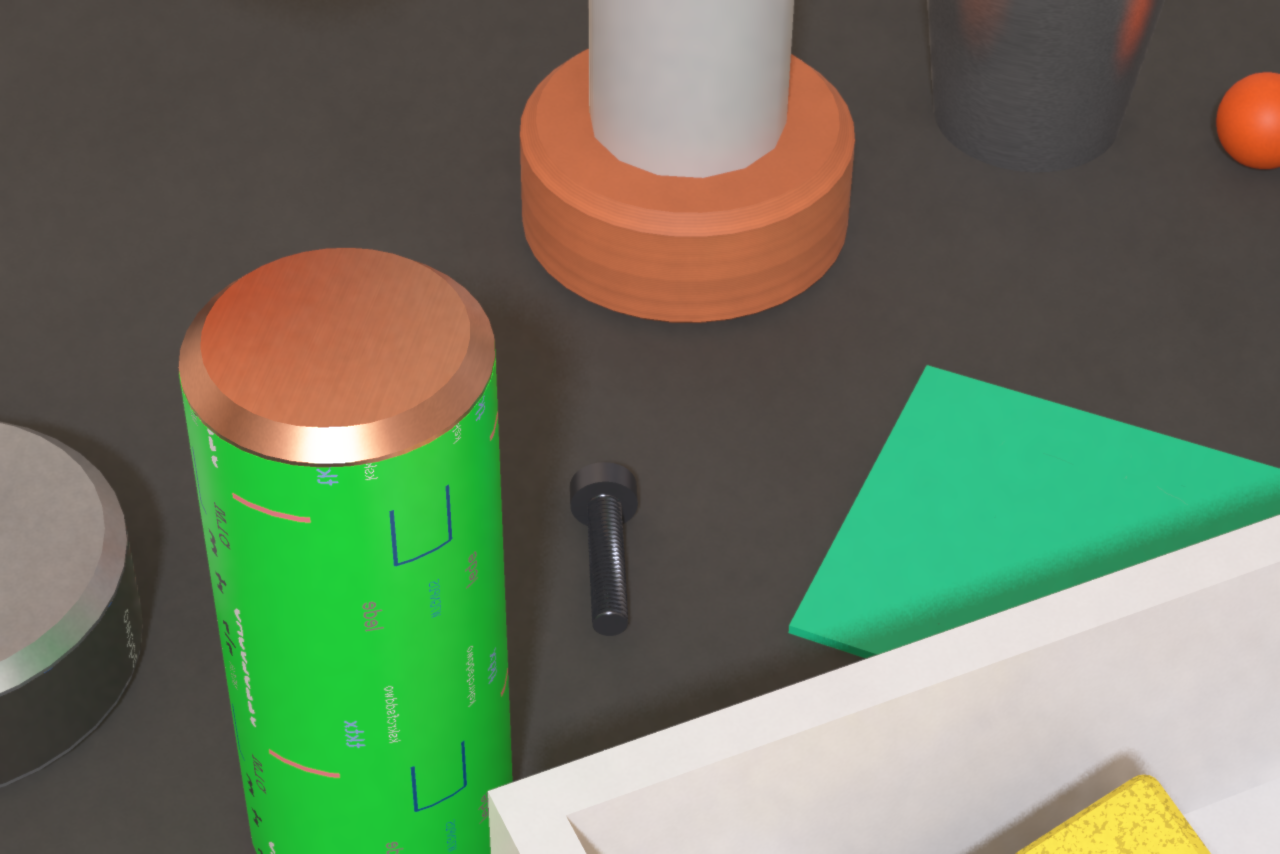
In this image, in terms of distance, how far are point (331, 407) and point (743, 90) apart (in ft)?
0.709

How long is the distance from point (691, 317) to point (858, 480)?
0.063m

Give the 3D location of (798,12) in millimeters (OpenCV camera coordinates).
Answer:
(45, -117, 731)

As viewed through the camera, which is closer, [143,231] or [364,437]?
[364,437]

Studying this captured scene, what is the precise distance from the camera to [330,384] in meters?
0.423

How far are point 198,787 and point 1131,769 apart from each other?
0.189m

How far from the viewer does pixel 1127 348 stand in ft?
2.070

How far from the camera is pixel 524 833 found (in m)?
0.430

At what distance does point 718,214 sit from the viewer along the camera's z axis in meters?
0.612

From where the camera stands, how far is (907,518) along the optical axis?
0.585 meters

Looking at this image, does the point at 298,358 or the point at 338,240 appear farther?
the point at 338,240

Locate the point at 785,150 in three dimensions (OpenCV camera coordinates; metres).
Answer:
(0.035, -0.067, 0.629)

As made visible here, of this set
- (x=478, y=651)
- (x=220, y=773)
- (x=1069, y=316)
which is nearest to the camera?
(x=478, y=651)

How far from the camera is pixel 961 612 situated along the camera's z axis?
56.5 centimetres

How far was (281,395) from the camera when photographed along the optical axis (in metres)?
0.421

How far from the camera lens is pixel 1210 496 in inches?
23.27

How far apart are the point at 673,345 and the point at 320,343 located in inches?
8.23

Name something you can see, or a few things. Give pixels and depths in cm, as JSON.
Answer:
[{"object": "can", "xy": [355, 550], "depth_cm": 43.0}]
